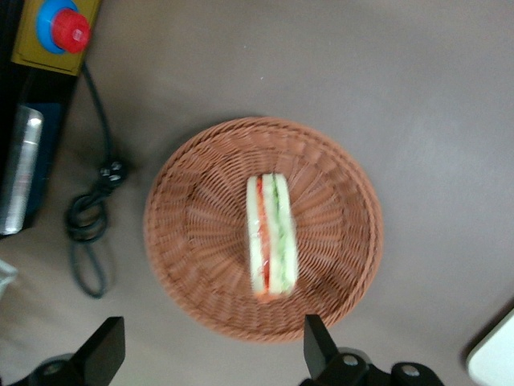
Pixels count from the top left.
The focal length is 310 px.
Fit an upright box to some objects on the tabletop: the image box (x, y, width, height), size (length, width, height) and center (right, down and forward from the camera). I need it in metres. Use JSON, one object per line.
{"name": "coiled black cable", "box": [65, 64, 62, 234], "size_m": [0.325, 0.088, 0.030], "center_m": [-0.223, 0.003, 0.429]}

